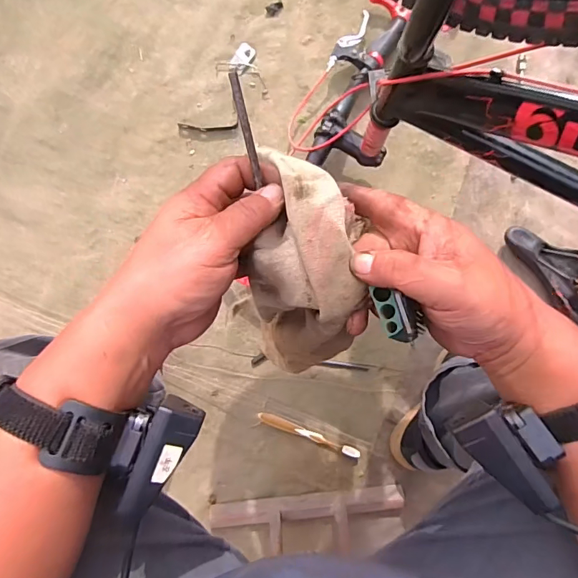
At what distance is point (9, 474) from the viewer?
0.759ft

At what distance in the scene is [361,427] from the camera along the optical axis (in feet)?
2.557

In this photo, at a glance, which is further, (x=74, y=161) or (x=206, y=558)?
(x=74, y=161)

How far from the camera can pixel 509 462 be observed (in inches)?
10.68

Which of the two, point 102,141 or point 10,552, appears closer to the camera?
point 10,552

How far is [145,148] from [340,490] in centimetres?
66.8

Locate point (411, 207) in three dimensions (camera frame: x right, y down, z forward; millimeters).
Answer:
(79, -53, 291)

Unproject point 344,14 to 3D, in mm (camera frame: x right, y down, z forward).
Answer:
(97, -482, 788)

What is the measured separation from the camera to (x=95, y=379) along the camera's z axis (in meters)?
0.251

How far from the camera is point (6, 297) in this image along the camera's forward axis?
2.445 ft

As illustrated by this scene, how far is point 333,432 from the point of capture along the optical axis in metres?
0.772

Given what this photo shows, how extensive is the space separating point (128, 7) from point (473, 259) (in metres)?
0.777

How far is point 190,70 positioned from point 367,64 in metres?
0.303

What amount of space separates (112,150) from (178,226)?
590 millimetres

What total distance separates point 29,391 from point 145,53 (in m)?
0.717

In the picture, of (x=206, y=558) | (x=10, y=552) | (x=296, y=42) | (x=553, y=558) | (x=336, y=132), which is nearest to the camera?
(x=10, y=552)

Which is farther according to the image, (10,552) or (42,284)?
(42,284)

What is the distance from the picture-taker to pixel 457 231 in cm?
27.7

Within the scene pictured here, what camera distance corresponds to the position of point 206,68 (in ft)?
2.543

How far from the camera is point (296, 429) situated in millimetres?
774

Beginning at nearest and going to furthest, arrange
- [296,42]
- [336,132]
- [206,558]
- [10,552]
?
[10,552], [206,558], [336,132], [296,42]

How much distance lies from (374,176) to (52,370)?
0.648 m

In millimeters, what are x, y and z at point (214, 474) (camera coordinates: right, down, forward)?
(-128, 317, 768)
